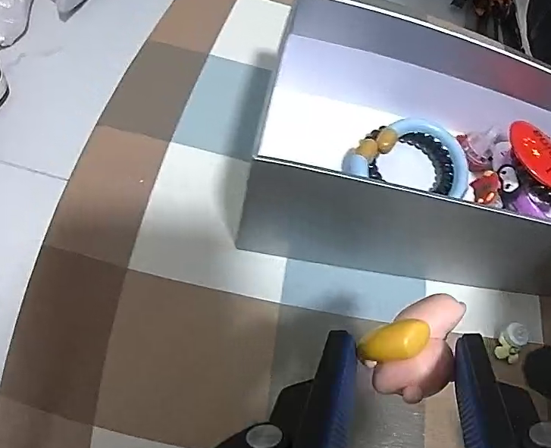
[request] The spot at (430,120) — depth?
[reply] About 0.238 meters
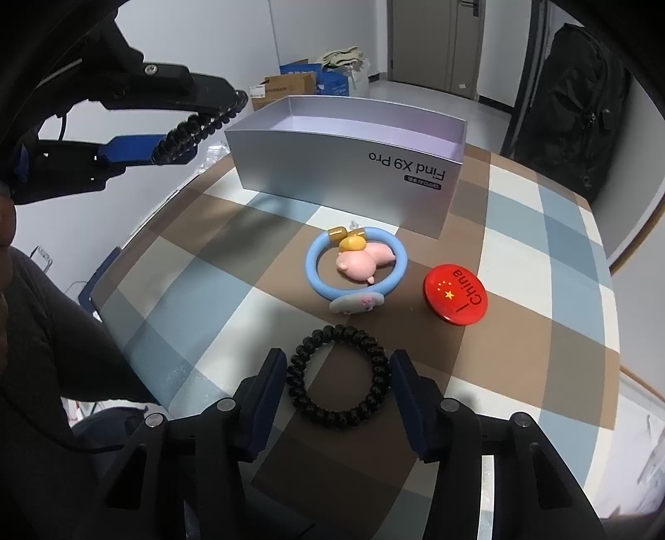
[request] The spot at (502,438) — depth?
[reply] About 0.059 meters
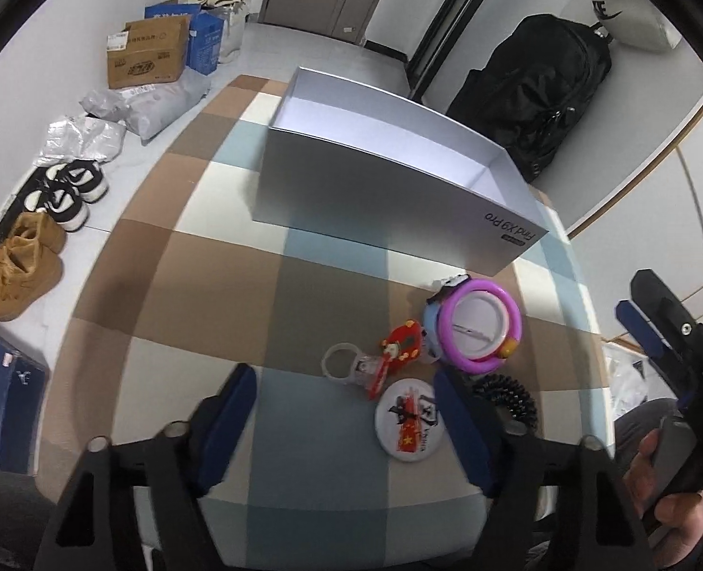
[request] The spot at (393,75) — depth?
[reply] About 1.571 meters
